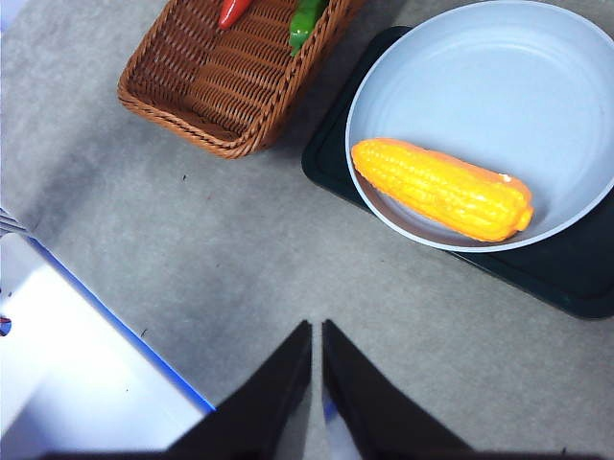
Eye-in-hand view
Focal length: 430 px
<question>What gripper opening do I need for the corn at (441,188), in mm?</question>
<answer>Approximately 46 mm.</answer>
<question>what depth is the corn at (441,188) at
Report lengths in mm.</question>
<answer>The depth is 293 mm.</answer>
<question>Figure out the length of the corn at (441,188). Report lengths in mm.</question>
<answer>Looks like 132 mm.</answer>
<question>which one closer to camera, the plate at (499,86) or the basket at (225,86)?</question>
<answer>The plate, by the look of it.</answer>
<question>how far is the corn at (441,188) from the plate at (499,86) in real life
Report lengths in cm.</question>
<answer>The distance is about 11.4 cm.</answer>
